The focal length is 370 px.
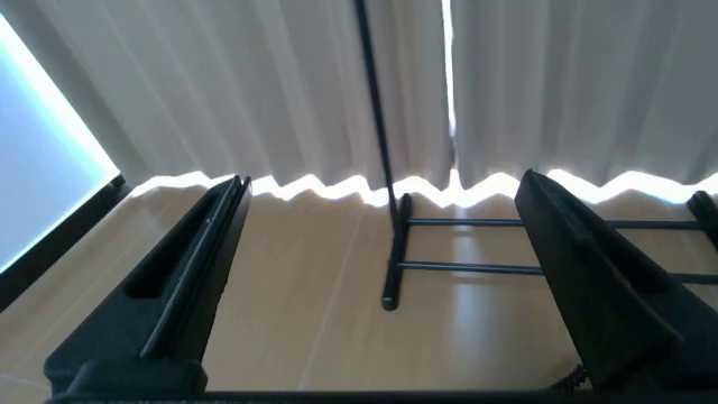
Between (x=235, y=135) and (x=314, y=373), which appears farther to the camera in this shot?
(x=235, y=135)

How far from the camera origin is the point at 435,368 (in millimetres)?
841

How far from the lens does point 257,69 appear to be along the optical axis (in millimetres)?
1166

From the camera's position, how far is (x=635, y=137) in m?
1.011

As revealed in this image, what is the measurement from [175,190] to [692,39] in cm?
175.9

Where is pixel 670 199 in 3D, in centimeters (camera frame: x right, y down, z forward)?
(88.0, -0.5, 104.8)

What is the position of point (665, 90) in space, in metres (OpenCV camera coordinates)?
(0.757, -0.273, 0.917)

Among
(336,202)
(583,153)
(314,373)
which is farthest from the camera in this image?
(336,202)

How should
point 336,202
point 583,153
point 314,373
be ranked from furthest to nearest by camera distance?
point 336,202 > point 583,153 > point 314,373

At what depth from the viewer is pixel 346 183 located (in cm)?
138.0

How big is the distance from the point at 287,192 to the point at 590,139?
1.006 m

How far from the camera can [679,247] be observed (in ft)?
3.065

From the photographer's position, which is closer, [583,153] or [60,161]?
[583,153]

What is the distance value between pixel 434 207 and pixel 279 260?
0.533m

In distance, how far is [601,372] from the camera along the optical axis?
0.481 ft

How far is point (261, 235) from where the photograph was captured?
1297 millimetres

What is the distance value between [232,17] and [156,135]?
2.254ft

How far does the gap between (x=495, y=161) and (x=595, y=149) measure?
0.880ft

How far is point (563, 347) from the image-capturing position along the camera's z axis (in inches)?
32.38

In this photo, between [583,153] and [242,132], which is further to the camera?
[242,132]

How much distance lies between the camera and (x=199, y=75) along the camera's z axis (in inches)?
48.71

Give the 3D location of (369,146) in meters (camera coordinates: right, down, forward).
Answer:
(0.036, -0.179, 1.214)

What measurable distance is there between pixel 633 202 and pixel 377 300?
0.784 m
